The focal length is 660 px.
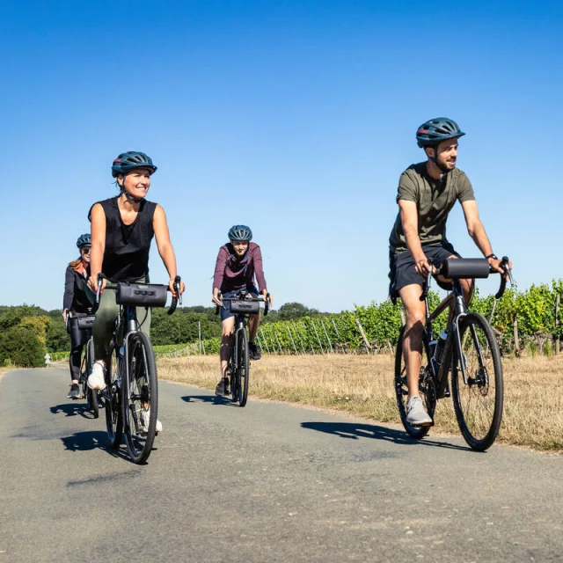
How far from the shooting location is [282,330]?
62.1 m

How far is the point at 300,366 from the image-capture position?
22.2 m

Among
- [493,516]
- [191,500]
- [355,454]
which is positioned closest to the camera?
[493,516]

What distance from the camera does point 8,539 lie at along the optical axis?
2771 mm

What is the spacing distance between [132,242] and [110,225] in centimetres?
21

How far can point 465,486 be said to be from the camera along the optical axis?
10.8 ft

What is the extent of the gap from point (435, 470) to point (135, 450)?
202 cm

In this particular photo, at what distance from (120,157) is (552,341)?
26876mm

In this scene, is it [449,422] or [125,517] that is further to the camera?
[449,422]

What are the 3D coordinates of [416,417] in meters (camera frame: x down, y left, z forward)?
(0.95, -0.95, 4.66)

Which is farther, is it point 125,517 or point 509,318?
point 509,318

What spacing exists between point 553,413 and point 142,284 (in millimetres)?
3363

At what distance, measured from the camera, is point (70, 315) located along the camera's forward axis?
28.5ft

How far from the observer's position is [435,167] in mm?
4969

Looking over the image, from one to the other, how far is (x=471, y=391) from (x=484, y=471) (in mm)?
884

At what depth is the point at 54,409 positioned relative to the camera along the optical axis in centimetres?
912

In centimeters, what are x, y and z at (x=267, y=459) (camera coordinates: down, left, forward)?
(115, 9, 429)

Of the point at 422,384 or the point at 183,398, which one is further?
the point at 183,398

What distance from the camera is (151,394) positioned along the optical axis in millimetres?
4258

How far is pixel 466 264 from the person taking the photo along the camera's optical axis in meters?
4.46

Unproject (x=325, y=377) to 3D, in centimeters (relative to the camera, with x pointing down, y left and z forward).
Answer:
(181, -84, 1250)

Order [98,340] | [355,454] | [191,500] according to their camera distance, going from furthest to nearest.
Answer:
[98,340] → [355,454] → [191,500]

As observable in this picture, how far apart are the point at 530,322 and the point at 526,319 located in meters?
0.24
